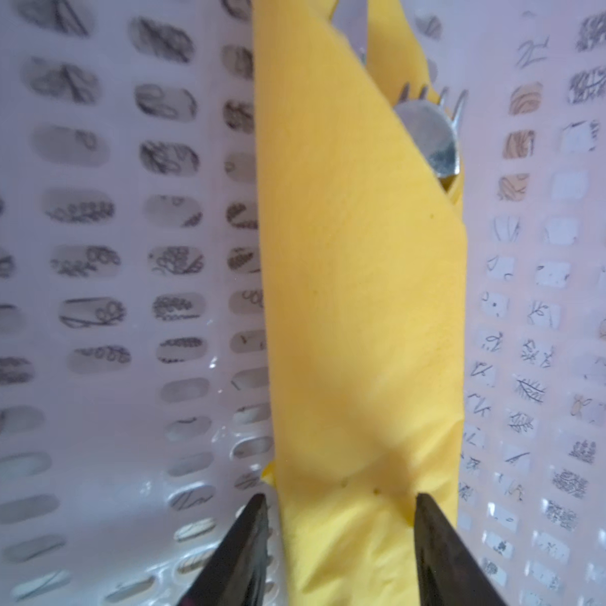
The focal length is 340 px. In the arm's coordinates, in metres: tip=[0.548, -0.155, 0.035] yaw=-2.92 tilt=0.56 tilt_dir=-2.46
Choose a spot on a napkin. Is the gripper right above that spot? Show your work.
Napkin: pixel (338, 352)
Spot straight below the gripper: (340, 514)
Gap right in the image ≈ -0.004 m
Gap up in the image ≈ 0.046 m
Image right, in the arm's axes = (cos(yaw), sin(yaw)) = (cos(-2.92), sin(-2.92)) = (-0.976, -0.220)
Image up, in the arm's axes = (-sin(yaw), cos(yaw)) = (0.220, -0.976)
Move = gap right * image right + gap up * image up = -0.004 * (-0.976, -0.220) + 0.046 * (0.220, -0.976) = (0.014, -0.044) m
Target = tip + move = (0.548, -0.155) + (0.014, -0.044) = (0.562, -0.199) m
Length of the move = sqrt(0.014^2 + (-0.044)^2) = 0.046 m
Lined up (within 0.02 m)? 0.046 >= 0.02, so no
